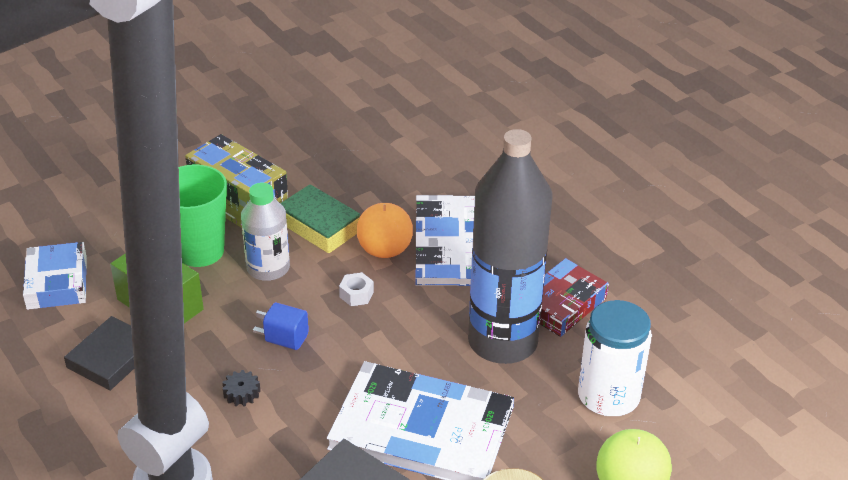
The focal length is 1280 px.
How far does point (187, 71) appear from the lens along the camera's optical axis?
2.046 meters

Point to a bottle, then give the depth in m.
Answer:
[265, 234], 1.625 m

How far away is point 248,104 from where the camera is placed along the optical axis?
1.979 meters

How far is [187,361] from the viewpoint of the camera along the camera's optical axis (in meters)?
1.565

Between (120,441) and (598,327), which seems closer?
(120,441)

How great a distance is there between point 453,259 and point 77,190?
0.553 m

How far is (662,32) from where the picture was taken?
2.151 meters

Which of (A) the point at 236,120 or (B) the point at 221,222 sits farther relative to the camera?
(A) the point at 236,120

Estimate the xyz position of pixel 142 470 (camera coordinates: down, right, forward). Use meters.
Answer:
(0.251, -0.307, 1.393)

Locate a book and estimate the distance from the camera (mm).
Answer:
(444,240), 1721 mm

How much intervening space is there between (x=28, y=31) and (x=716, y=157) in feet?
3.855

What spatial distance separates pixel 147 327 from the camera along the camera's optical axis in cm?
119.3

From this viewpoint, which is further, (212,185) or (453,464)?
(212,185)

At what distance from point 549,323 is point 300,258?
349 mm

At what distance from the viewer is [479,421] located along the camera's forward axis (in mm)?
1471

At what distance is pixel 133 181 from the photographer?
41.93 inches

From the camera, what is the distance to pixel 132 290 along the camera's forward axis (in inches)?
45.96

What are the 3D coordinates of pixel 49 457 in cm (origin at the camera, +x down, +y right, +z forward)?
(24.7, -42.5, 145.0)

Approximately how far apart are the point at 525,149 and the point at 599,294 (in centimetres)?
31.5
